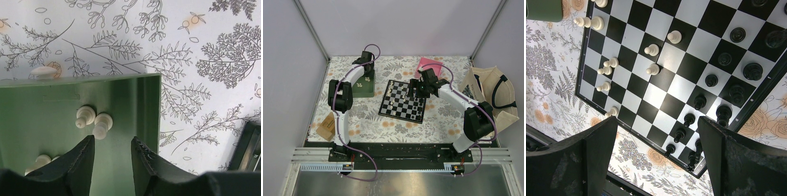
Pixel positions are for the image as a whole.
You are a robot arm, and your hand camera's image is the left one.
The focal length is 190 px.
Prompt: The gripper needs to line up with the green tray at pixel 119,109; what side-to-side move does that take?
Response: Right by 6 mm.

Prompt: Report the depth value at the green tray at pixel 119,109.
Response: About 195 mm.

